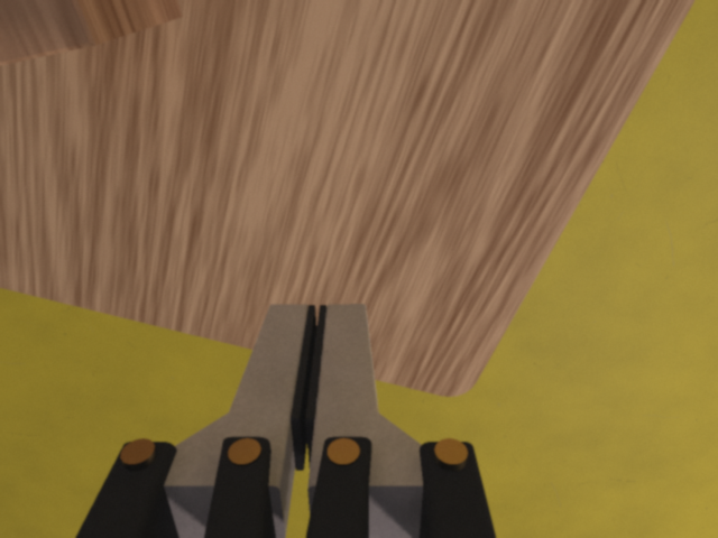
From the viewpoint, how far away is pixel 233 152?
0.674 feet

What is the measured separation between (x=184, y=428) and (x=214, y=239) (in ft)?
0.39

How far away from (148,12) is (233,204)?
8.0cm

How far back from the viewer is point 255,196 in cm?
21.5

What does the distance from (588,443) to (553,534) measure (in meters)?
0.08

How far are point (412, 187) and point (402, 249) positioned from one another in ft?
0.09

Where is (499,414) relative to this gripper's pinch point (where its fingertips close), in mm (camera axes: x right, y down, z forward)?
(82, 63, 161)

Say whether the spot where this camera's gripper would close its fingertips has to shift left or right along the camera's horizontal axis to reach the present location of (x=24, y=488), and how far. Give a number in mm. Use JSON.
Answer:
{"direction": "left", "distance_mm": 189}

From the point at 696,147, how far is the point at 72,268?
262 millimetres

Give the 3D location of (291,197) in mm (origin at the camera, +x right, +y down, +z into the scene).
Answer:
(-28, -29, 215)

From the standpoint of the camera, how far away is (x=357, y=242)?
225mm

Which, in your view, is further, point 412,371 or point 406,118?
point 412,371

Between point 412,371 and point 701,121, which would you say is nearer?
point 701,121

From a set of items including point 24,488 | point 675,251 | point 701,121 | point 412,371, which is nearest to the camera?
point 701,121

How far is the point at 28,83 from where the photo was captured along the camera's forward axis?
0.19 meters

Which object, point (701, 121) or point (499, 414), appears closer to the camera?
point (701, 121)

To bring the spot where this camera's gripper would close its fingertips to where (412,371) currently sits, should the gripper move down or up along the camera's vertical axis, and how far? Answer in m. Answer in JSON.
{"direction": "down", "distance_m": 0.038}

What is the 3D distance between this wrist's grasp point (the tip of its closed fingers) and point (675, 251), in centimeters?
18.3

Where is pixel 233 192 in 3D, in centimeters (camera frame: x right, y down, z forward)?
(-5.1, -3.1, 21.4)

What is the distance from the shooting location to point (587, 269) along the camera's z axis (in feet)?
0.76

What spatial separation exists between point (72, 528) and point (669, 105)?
39.3 centimetres

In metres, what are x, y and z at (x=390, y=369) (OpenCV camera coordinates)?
(0.016, 0.050, 0.261)

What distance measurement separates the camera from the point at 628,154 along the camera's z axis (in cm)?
20.4

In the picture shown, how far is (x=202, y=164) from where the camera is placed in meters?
0.21

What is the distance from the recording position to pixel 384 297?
9.41 inches

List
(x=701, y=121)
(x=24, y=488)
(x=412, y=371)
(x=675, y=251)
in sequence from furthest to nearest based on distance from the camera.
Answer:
(x=24, y=488)
(x=412, y=371)
(x=675, y=251)
(x=701, y=121)

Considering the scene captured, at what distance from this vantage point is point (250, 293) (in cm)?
23.9
